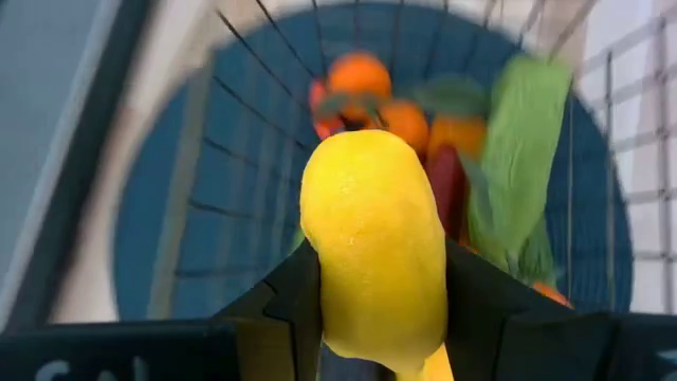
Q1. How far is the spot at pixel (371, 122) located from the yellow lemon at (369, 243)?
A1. 16.1cm

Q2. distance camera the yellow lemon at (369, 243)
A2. 8.3cm

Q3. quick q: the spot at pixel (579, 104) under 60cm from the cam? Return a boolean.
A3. true

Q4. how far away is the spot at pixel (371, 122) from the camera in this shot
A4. 23.1cm

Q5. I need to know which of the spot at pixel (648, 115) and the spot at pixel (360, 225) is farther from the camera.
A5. the spot at pixel (648, 115)

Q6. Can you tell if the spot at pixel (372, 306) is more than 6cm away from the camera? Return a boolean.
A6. true

